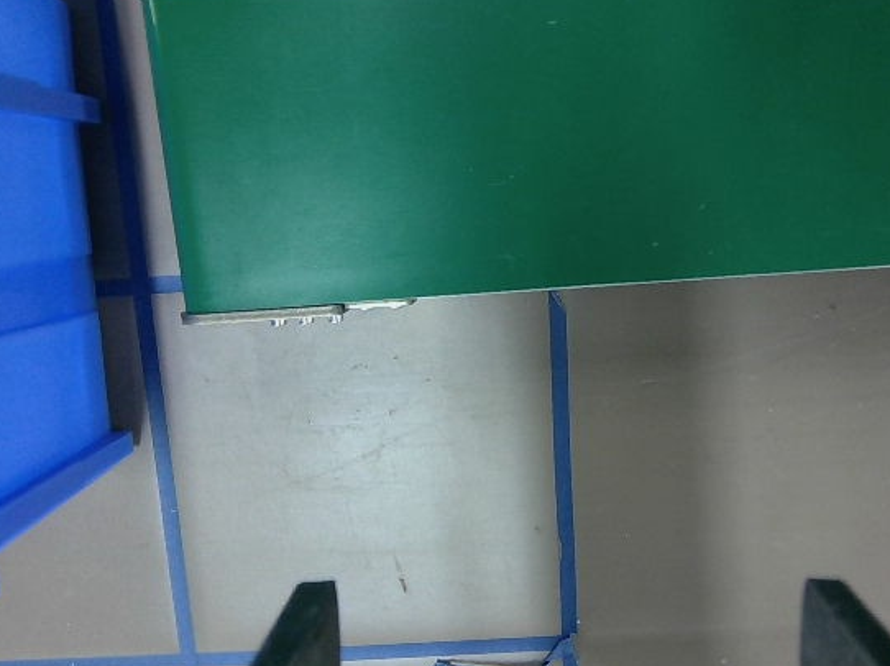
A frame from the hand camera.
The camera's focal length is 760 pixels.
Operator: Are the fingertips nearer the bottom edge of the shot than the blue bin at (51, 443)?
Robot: Yes.
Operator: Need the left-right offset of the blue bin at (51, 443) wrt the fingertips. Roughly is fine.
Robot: I'd say 0.25 meters left.
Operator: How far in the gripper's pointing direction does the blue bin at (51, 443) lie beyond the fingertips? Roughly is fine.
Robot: 0.22 meters in the pointing direction.
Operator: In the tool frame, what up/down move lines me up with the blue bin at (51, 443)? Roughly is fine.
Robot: The gripper should go 0.03 meters down.
